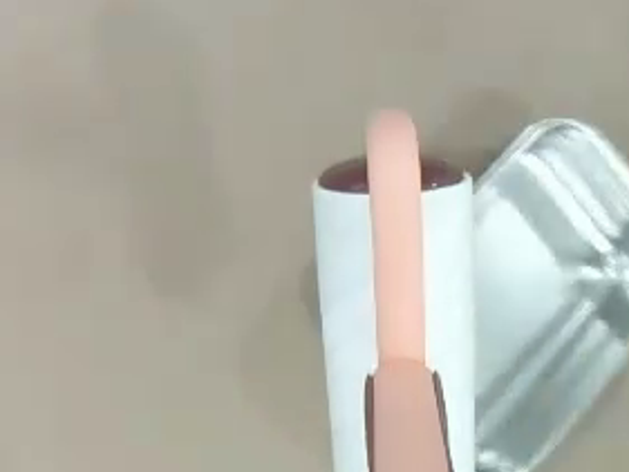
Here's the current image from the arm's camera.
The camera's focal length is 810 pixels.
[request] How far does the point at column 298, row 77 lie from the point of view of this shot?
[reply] 0.439 meters.
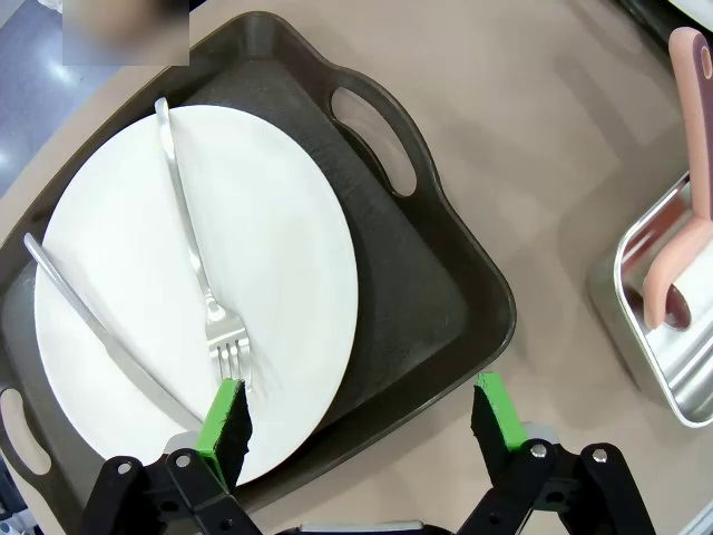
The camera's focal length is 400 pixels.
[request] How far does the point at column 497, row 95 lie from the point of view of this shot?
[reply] 0.244 meters.
